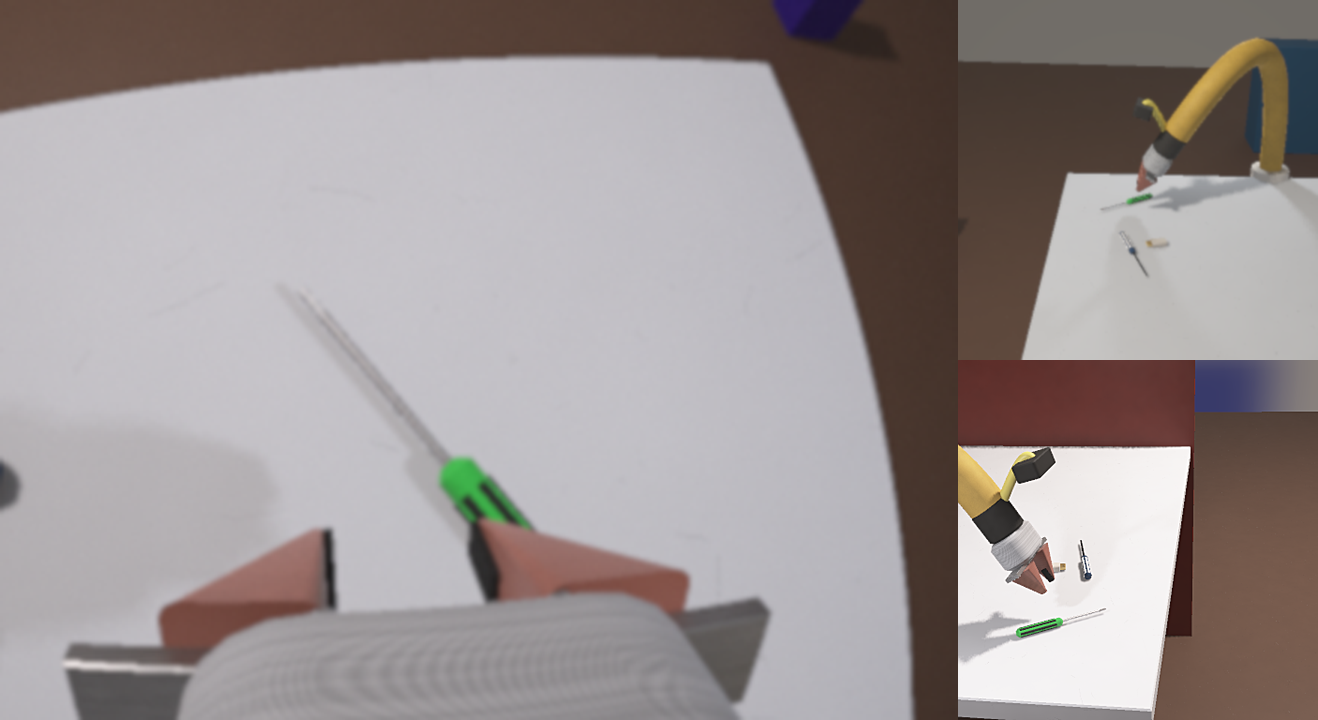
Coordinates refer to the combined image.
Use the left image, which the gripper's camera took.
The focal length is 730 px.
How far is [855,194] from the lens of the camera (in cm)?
111.3

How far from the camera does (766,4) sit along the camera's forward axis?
120.5 cm

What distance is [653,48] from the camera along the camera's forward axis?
3.655ft

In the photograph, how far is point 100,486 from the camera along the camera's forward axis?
0.190 m

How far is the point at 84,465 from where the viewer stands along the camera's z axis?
0.626 feet

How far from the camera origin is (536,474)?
215mm

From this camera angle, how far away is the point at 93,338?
0.201m

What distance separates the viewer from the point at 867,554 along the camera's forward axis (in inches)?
9.02

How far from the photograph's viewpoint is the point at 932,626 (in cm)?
94.3

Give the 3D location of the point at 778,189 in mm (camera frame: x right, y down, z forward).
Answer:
(116, -62, 261)
